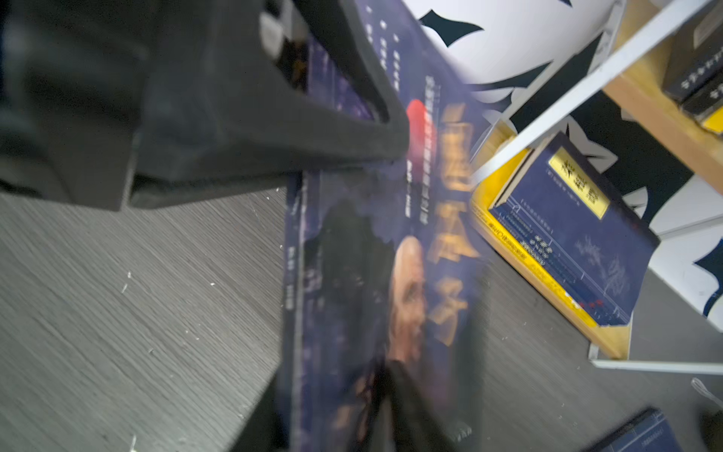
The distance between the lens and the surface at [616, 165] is 42.8 centimetres.
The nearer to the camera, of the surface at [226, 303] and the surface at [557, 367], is the surface at [226, 303].
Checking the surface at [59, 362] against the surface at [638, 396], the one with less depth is the surface at [59, 362].
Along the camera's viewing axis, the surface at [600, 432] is 30.6 centimetres out.
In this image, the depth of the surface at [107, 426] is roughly 19.0 centimetres.
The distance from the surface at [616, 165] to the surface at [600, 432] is 38.2 centimetres.
